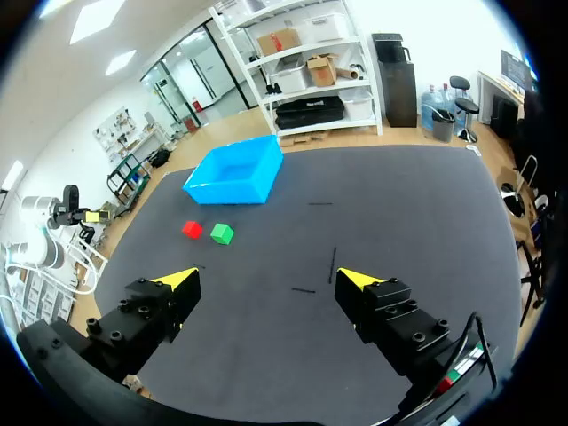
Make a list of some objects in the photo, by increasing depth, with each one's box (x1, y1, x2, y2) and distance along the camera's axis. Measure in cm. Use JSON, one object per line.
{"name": "green cube", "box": [210, 224, 234, 245], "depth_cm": 35.4}
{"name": "red cube", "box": [183, 221, 202, 239], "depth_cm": 40.4}
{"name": "blue plastic bin", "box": [183, 135, 283, 204], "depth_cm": 52.3}
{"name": "cardboard box", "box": [307, 54, 336, 87], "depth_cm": 120.2}
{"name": "white metal shelf", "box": [261, 77, 370, 105], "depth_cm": 126.8}
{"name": "white plastic box", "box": [271, 54, 311, 93], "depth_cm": 130.8}
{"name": "white plastic box", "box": [338, 88, 373, 121], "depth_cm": 138.5}
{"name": "white metal shelf", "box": [277, 114, 377, 137], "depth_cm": 158.4}
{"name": "black bag", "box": [275, 96, 344, 130], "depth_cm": 169.4}
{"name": "black bag", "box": [149, 148, 170, 168], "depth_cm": 344.0}

